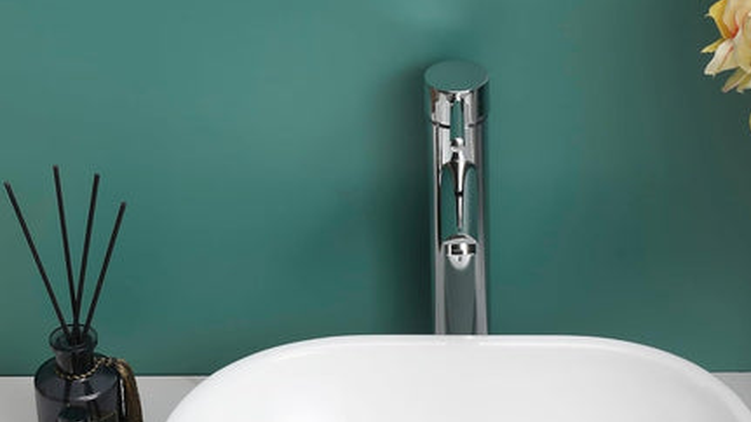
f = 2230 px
How far away does the black glass bottle @ (x=81, y=391) sit from the point where this was shot (m)? Digits only. -> 1.66
